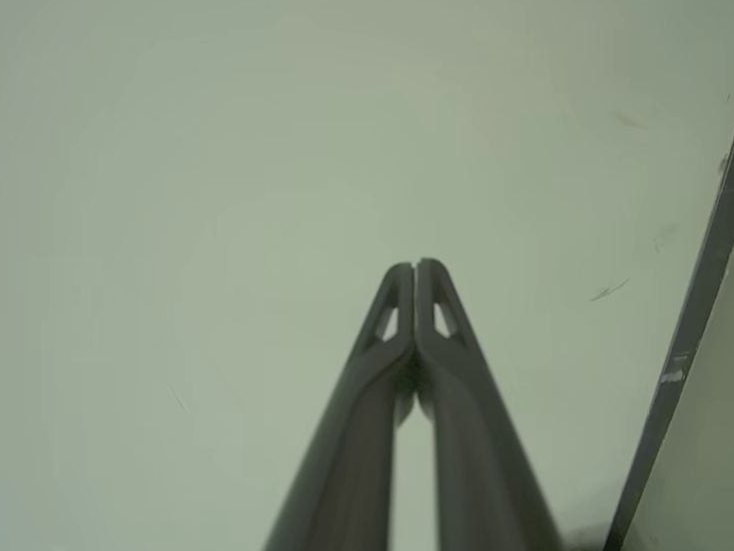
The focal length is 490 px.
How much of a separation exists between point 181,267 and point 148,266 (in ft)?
0.095

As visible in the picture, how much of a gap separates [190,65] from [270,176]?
109 millimetres

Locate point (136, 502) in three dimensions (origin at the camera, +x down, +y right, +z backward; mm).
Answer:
(269, -272, -605)

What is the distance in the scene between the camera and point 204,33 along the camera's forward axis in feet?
1.304

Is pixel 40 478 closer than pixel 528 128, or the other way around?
pixel 528 128

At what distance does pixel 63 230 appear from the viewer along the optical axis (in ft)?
1.448

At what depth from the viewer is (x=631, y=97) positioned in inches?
17.90

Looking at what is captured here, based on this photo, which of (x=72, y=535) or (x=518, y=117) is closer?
(x=518, y=117)

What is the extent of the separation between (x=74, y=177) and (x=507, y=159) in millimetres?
383

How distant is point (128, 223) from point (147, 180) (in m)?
0.043

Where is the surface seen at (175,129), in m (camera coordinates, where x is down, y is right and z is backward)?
(-0.123, -0.161, -0.420)

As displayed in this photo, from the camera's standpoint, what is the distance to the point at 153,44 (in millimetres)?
396

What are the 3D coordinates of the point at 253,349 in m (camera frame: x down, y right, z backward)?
(0.077, -0.119, -0.536)

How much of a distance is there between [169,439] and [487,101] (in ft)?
1.614

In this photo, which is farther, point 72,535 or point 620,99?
point 72,535

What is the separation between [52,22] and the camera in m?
0.384

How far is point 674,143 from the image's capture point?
1.601 ft

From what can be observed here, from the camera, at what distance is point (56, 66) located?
15.56 inches

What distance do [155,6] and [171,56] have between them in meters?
0.038

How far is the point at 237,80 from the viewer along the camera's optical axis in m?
0.412

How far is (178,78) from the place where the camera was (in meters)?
0.407
